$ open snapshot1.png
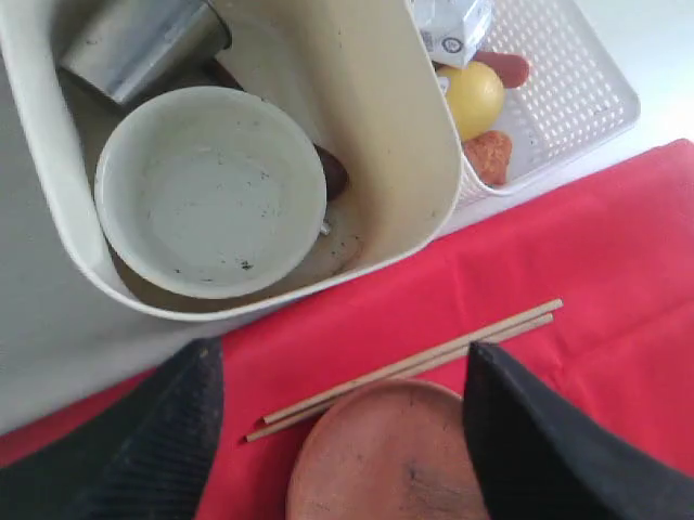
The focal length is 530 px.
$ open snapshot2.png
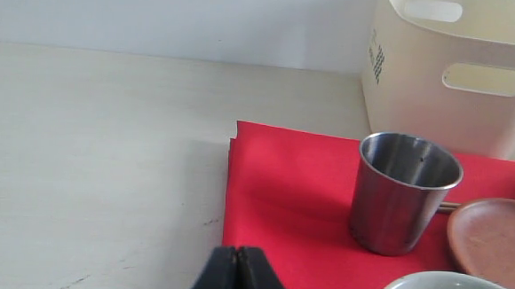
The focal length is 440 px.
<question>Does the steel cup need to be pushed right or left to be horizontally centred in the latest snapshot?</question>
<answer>left</answer>
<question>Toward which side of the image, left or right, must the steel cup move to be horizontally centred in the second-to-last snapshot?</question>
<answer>right</answer>
